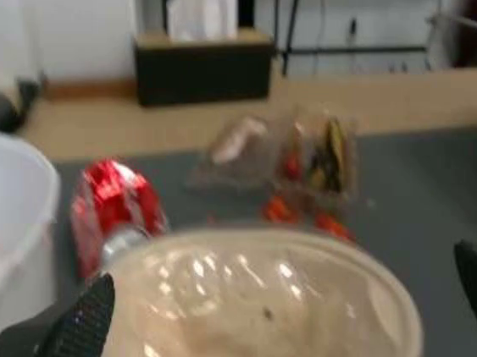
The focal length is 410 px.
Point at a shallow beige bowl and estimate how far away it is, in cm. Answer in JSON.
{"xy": [257, 348], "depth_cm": 28.9}
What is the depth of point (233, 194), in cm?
47.4
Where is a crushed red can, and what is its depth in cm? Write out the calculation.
Pixel: (112, 208)
Opposite edges: (72, 232), (151, 183)
Size in pixels = sqrt((151 - 72)^2 + (232 - 183)^2) = 93 px
Actual size ≈ 8.7 cm
Depth = focal length * actual size / size in pixels = 410 * 8.7 / 93 = 38.4 cm
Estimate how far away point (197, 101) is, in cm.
69.2
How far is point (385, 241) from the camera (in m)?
0.43
